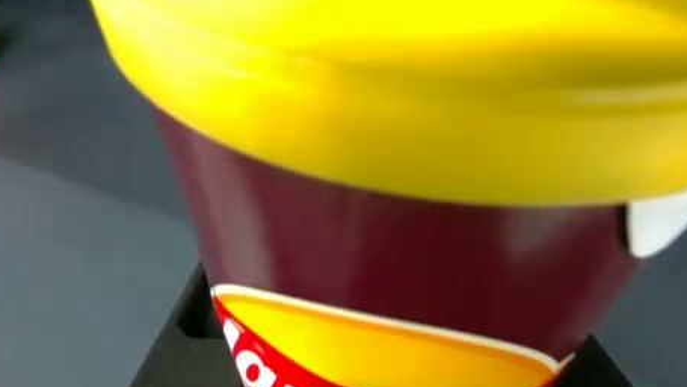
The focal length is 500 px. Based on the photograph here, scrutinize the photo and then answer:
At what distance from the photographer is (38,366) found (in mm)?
229

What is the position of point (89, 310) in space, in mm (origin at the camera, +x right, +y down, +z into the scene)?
(-131, 61, 250)

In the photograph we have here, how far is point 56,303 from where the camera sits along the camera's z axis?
0.824 feet

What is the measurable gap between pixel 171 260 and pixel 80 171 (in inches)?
3.80

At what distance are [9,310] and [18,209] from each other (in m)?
0.070

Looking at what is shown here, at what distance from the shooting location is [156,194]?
304 millimetres

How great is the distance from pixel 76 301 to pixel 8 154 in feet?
0.432

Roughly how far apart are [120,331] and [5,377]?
0.053m

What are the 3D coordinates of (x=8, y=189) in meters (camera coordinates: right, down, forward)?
(-0.207, -0.002, 0.298)

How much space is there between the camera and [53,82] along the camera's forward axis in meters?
0.368

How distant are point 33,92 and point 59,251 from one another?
0.154 metres

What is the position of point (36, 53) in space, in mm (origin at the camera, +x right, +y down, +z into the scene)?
(-244, -111, 388)

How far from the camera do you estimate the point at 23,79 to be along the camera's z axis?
0.368 meters

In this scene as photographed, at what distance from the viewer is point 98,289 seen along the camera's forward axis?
0.259 metres

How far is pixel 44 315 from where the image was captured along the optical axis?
0.246 metres

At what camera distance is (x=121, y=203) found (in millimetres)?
298

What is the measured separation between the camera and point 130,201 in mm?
299

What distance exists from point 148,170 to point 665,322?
12.23 inches
